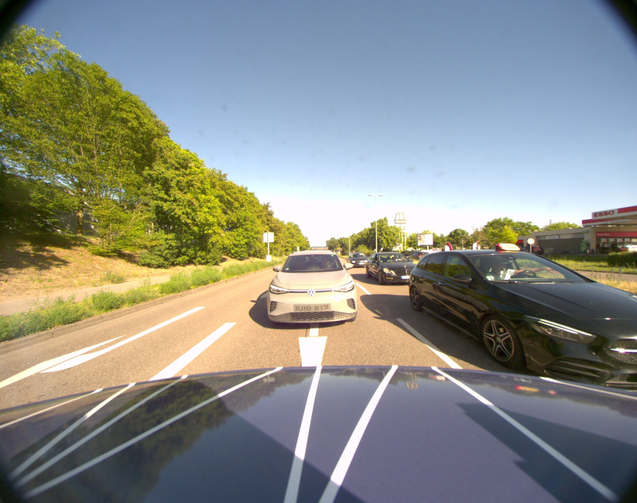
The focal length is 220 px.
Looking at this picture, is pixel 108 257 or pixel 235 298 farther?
pixel 108 257

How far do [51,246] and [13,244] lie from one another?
1346mm

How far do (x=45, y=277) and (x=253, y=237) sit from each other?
2150 centimetres

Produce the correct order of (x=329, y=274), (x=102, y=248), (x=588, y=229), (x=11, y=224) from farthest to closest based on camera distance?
1. (x=588, y=229)
2. (x=102, y=248)
3. (x=11, y=224)
4. (x=329, y=274)

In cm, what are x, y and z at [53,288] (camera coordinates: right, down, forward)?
(-1026, 133, 861)

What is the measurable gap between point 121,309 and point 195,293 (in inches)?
128

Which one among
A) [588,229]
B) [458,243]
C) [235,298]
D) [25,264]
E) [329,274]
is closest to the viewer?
[329,274]

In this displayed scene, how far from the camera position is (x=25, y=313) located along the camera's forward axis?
6.05 meters

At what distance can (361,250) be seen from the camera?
3999cm

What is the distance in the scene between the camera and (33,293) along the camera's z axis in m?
7.77

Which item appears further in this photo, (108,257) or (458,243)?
(458,243)

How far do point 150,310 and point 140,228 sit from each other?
13.4m

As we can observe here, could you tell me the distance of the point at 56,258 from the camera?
10811mm

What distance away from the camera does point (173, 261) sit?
1555 cm

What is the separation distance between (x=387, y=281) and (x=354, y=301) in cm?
563

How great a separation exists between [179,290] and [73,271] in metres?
6.32

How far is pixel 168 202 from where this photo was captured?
48.4 feet

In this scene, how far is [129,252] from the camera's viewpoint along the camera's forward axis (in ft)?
42.0

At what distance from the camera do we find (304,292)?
4.29 metres

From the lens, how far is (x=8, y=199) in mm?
9459

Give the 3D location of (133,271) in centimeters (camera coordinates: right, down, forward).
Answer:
(-1095, 99, 1312)

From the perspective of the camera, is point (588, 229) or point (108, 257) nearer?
point (108, 257)

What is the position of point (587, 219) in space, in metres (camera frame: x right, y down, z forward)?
(41.42, -5.27, 34.53)
